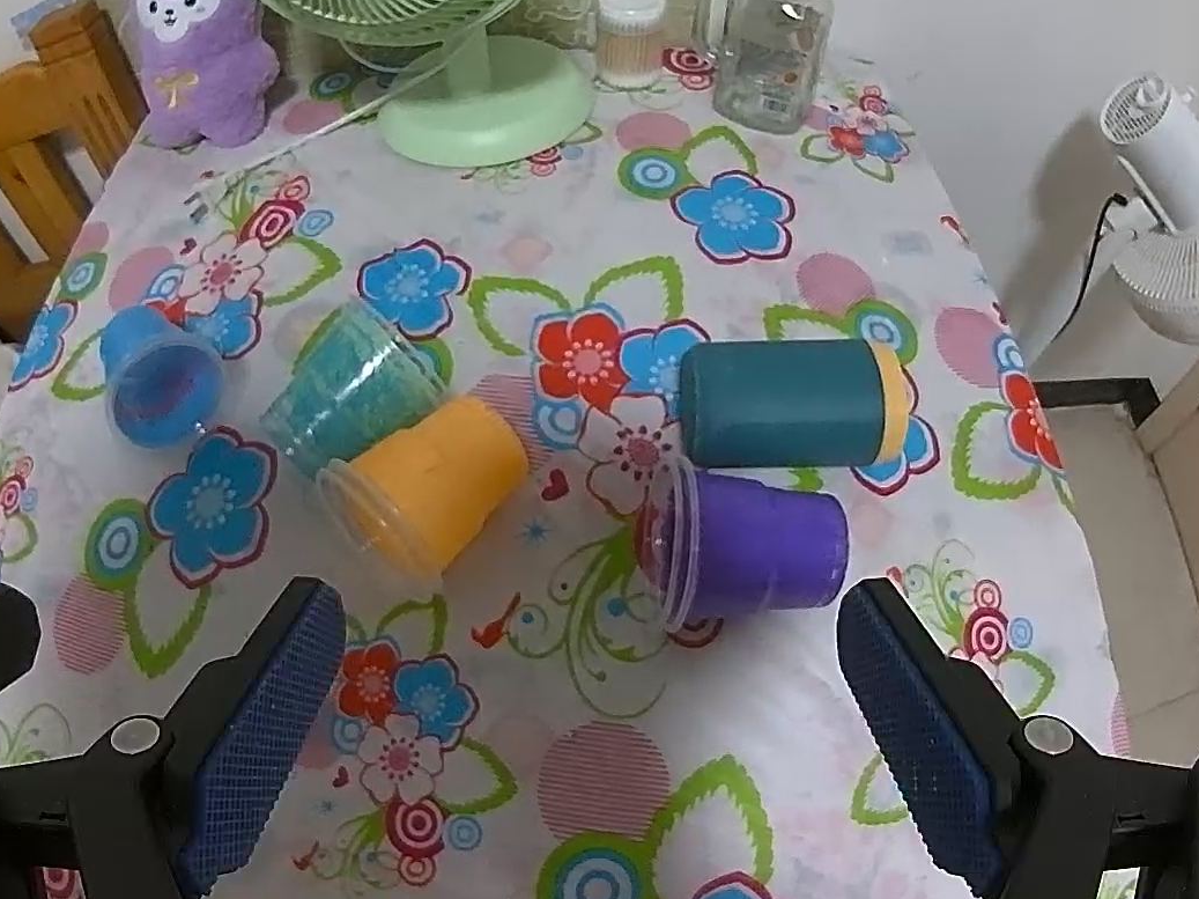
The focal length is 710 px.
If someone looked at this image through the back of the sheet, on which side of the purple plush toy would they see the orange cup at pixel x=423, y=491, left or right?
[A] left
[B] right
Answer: A
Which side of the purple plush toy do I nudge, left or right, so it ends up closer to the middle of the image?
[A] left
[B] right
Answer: A
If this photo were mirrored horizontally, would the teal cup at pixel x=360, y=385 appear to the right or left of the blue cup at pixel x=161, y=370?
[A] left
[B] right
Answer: A
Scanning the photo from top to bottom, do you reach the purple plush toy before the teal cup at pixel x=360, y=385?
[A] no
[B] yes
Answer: B
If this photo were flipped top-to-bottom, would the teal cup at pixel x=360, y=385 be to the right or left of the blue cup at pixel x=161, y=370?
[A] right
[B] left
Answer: A
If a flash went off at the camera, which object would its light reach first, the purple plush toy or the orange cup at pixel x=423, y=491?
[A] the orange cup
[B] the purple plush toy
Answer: A
